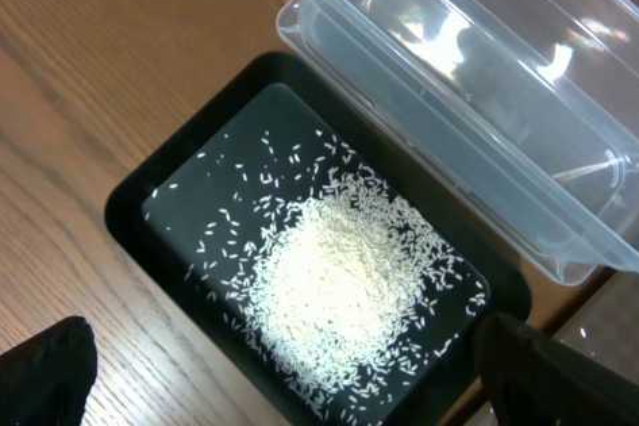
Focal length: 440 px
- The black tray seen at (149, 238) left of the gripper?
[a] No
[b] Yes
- b
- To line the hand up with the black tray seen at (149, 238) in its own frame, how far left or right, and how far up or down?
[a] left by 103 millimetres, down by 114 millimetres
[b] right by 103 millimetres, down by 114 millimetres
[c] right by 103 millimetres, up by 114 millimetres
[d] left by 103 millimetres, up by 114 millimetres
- a
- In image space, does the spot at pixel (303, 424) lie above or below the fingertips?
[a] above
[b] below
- b
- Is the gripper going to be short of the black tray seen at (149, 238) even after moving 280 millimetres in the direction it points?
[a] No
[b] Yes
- a
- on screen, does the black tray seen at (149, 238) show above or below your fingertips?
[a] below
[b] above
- b
